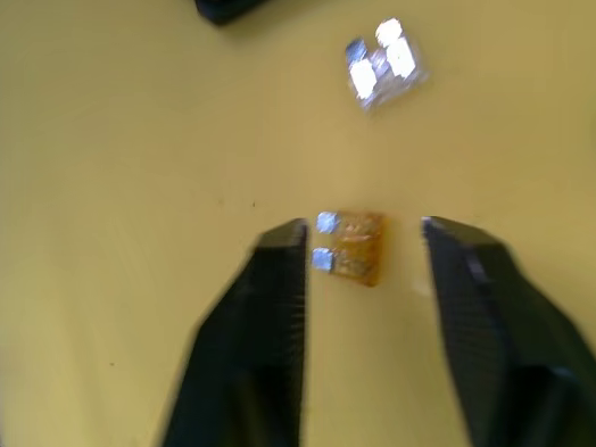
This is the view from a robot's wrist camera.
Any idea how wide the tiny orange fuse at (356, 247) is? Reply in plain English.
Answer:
The tiny orange fuse at (356, 247): about 0.017 meters.
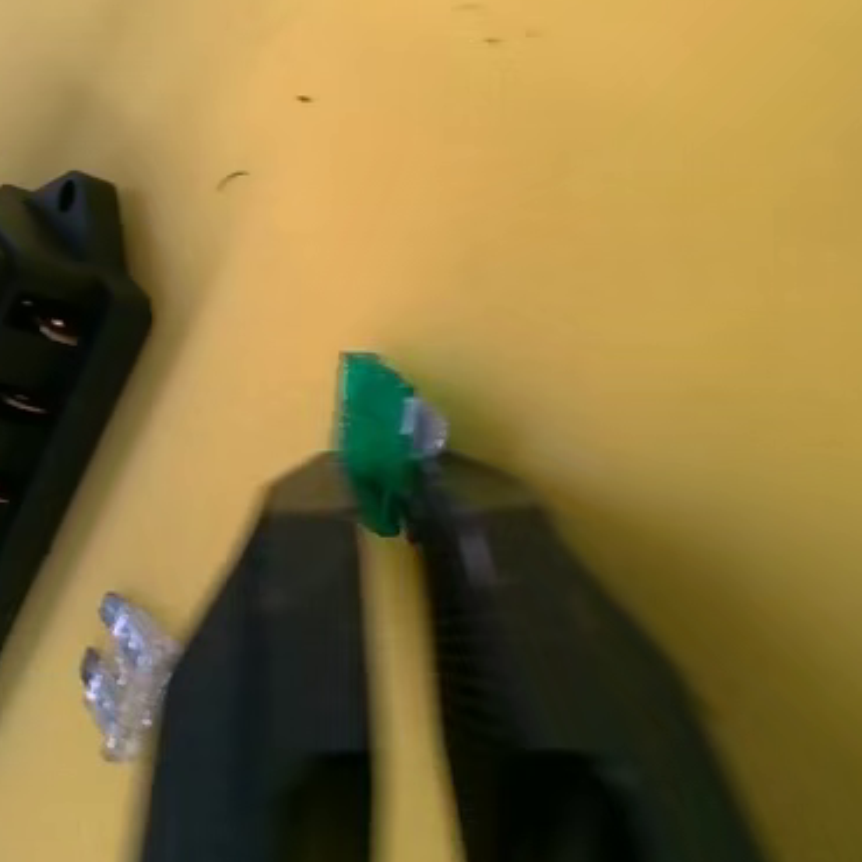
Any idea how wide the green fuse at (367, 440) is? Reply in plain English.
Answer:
The green fuse at (367, 440): about 0.012 meters.
